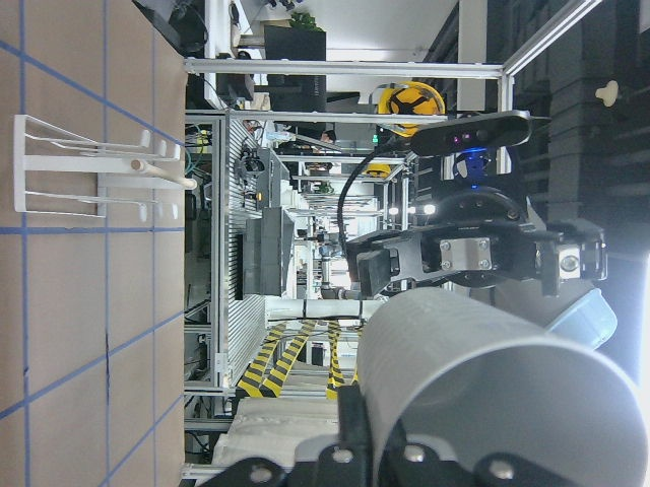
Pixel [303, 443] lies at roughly 13.2 cm from the camera.
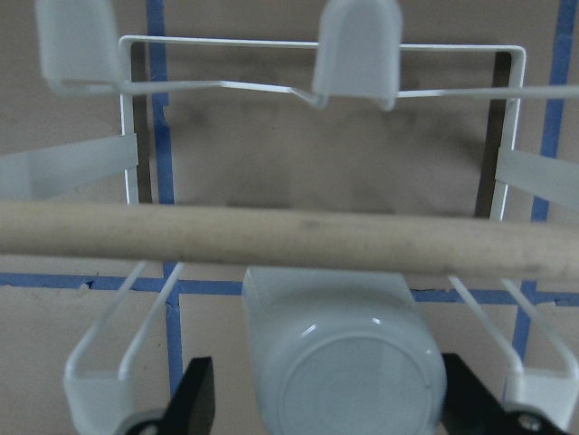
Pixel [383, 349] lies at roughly 11.8 cm from the camera.
